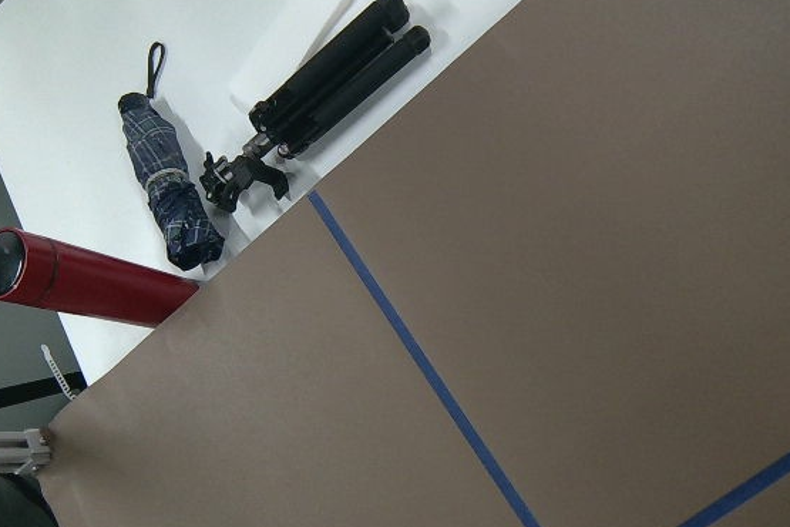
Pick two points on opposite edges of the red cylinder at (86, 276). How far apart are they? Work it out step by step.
Actual span ≈ 6.1 cm
Opposite edges: (78, 314), (93, 252)
Span in the image = √((93 − 78)² + (314 − 252)²) = 64 px
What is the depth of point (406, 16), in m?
0.693
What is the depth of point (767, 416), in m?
0.439
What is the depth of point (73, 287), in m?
0.605
